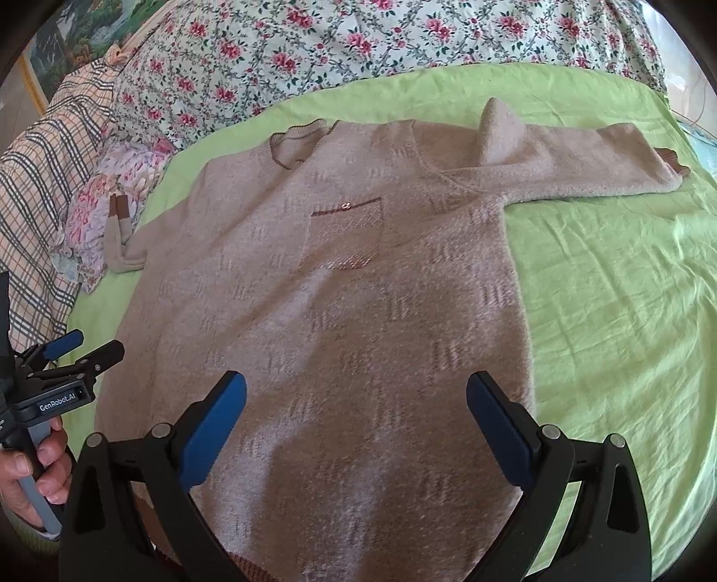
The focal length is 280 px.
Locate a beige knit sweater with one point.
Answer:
[340,313]

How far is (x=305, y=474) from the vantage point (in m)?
0.147

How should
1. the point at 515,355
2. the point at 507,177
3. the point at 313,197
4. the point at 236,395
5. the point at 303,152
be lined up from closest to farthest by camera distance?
the point at 236,395
the point at 515,355
the point at 507,177
the point at 313,197
the point at 303,152

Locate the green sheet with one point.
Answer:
[618, 313]

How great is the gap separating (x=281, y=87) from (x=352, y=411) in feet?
1.905

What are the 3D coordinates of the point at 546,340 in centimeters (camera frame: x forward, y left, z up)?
(14.0, -11.8, -2.8)

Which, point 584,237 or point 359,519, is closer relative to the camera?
point 359,519

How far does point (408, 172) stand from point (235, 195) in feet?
0.772

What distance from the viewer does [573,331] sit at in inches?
5.32

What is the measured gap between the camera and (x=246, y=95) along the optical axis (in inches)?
17.29

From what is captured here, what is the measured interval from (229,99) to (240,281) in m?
0.471

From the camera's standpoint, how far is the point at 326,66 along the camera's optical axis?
39.3cm

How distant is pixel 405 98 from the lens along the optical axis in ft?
1.198

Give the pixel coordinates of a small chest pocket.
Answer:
(347, 235)

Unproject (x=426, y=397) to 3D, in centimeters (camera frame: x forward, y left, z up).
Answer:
(14.6, -4.1, -5.8)

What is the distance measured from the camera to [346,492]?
12.9 centimetres

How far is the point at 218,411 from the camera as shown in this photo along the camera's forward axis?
8.1 cm

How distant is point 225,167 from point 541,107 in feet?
1.688

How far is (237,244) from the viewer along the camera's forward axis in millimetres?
275

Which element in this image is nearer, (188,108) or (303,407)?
(303,407)
